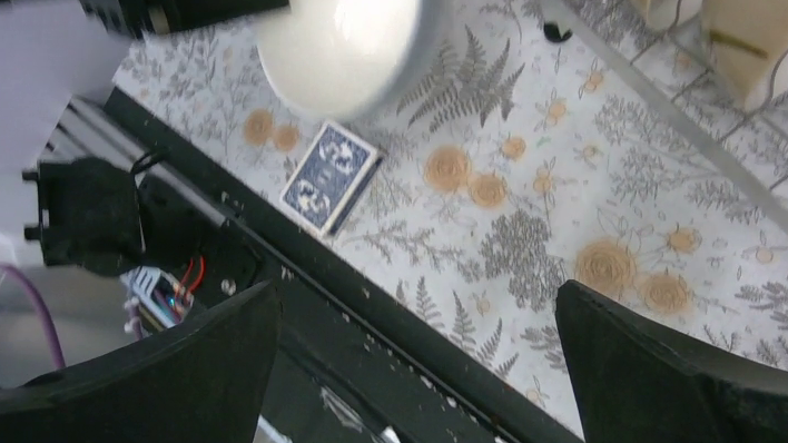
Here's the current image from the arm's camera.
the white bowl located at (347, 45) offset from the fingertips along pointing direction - 18.4 cm
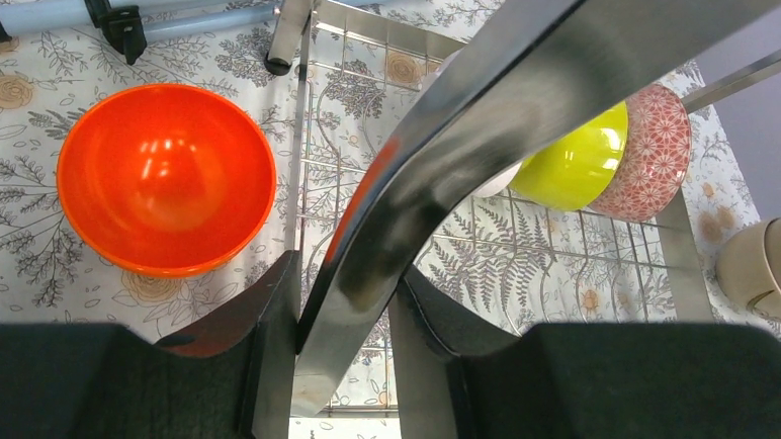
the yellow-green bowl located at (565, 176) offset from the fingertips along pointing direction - 13.1 cm
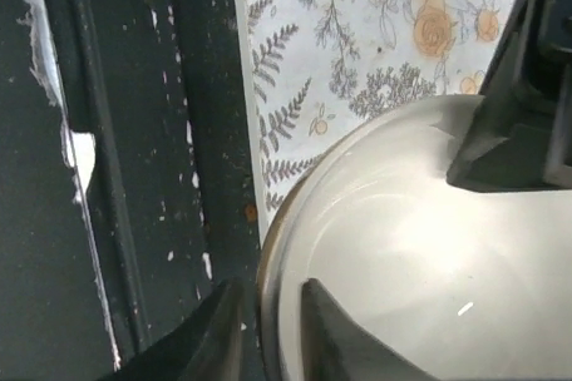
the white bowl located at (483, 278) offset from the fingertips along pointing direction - 2.3 cm
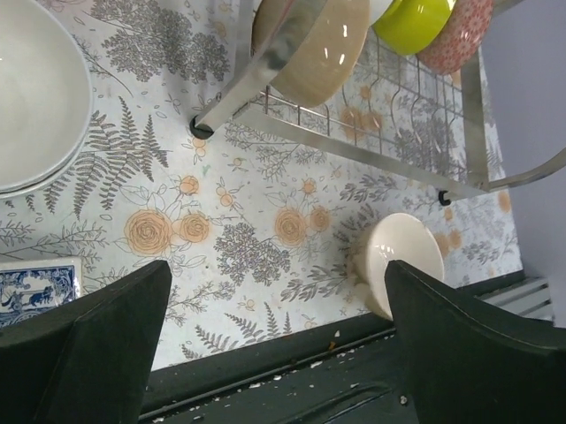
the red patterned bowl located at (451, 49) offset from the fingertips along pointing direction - 35.5 cm
